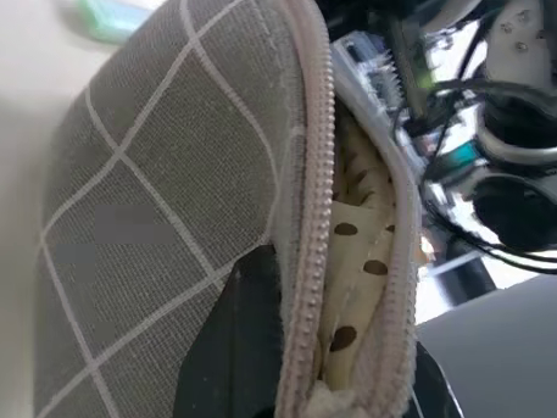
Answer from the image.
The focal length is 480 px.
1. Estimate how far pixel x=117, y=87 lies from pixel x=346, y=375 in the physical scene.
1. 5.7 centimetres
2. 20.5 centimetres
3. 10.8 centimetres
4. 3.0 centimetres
3
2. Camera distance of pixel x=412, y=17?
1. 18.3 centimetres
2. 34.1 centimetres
1
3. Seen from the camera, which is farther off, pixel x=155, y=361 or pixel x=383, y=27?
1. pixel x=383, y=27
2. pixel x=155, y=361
1
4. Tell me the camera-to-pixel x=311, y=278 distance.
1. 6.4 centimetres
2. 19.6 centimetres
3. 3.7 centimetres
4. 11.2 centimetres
1
